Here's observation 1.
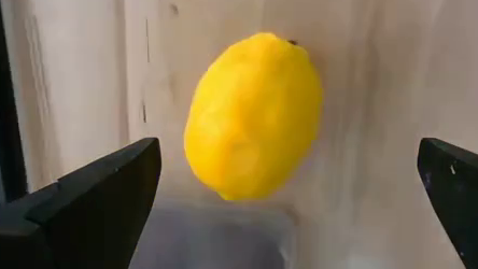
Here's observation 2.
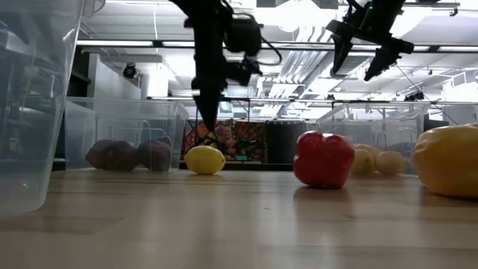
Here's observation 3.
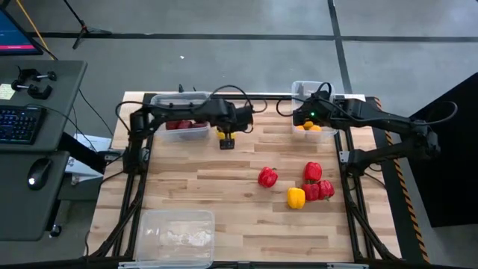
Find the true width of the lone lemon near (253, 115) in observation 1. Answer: 2.4in
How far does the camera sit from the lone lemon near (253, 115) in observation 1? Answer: 5.7in
